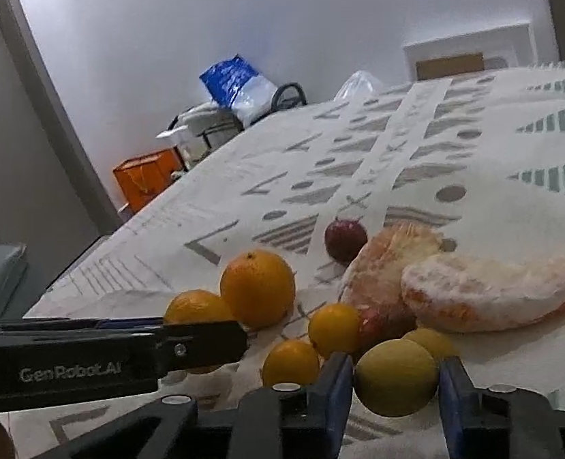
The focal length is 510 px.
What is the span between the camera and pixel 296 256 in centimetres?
32.3

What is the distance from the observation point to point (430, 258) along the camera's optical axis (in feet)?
0.763

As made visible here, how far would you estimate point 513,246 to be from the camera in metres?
0.237

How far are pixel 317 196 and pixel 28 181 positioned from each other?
2.623 metres

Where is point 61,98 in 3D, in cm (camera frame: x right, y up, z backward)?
(-128.2, 72.4, -263.6)

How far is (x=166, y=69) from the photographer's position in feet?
7.661

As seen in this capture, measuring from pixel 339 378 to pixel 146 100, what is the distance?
2.594 metres

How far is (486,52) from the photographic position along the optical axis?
1.548 metres

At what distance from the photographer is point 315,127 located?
0.533m

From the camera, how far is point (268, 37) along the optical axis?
1980mm

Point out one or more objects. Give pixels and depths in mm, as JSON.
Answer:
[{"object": "yellow-green fruit", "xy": [396, 376], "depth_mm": 123}]

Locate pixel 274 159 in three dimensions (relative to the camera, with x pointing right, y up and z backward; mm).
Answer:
(-9, 67, -495)

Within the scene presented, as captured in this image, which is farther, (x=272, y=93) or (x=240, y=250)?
(x=272, y=93)

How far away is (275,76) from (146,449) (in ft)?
6.880

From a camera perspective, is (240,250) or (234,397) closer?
(234,397)

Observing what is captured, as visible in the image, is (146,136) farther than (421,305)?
Yes

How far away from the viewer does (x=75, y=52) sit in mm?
2590

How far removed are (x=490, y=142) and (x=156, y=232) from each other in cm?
29.0
